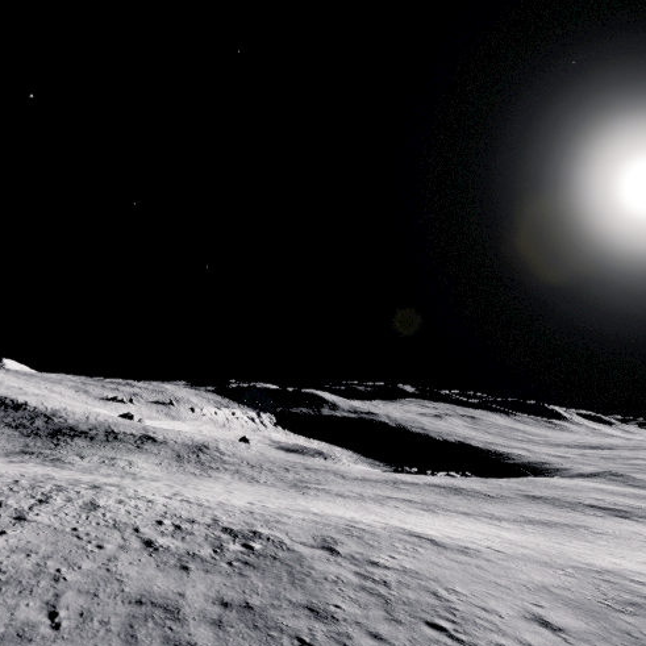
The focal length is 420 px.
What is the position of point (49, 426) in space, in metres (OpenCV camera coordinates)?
(-44.70, 17.96, 69.97)

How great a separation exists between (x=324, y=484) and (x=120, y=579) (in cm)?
3712

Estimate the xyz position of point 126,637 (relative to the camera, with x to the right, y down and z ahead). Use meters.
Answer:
(-4.49, 7.33, 9.25)

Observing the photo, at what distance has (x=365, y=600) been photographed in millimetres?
11983

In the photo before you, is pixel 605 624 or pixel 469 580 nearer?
pixel 605 624

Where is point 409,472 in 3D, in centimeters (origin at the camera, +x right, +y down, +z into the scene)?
(1542, 2714, 7109)

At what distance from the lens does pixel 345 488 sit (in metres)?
45.0

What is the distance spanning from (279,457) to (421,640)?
60815 millimetres

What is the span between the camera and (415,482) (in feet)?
179

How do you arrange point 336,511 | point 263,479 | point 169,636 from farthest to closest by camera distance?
point 263,479
point 336,511
point 169,636

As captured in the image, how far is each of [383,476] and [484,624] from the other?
4806 cm

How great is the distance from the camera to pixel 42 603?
1036 centimetres

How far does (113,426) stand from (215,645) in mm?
75072

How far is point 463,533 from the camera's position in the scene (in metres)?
24.4

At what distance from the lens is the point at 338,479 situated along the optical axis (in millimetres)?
51447

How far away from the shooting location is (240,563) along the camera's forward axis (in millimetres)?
13952

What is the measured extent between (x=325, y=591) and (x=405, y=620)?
8.61 feet

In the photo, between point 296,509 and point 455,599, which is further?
point 296,509

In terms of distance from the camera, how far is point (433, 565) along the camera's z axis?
51.9ft

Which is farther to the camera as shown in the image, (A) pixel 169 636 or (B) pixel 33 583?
(B) pixel 33 583

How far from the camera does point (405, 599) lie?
12299 mm

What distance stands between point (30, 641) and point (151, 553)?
5386 mm

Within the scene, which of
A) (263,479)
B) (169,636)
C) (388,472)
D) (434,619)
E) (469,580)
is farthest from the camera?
(388,472)
